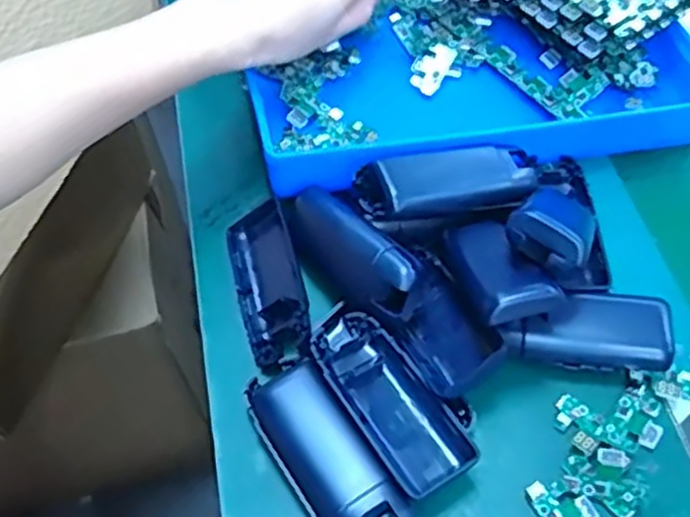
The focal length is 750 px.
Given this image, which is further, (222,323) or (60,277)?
(60,277)

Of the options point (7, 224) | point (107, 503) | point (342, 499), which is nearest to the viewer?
point (342, 499)

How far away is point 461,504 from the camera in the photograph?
396 mm

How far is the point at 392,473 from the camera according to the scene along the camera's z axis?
373 millimetres

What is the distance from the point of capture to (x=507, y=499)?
0.39 m

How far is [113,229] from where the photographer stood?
851mm

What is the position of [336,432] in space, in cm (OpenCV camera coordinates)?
(-0.4, 9.0, 38.7)

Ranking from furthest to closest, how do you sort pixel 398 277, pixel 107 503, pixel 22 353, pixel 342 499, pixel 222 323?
pixel 107 503, pixel 22 353, pixel 222 323, pixel 398 277, pixel 342 499

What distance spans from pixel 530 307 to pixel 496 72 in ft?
0.77

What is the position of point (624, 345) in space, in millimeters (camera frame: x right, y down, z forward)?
(154, 48, 414)

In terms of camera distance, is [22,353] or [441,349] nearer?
[441,349]

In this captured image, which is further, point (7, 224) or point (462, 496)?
point (7, 224)

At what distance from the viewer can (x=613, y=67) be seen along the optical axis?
0.55 m

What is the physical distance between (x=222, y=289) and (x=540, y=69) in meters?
0.28

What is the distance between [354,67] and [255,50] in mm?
106

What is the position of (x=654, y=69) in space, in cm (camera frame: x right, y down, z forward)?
(22.8, -13.9, 55.2)

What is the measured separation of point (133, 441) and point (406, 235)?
83.5 cm

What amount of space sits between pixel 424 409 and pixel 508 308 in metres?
0.07

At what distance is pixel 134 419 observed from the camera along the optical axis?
1.16 m

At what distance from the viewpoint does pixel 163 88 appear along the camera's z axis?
16.66 inches

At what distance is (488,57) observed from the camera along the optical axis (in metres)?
0.55

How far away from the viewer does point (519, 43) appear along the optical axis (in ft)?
1.87

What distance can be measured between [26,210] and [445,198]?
0.30 meters
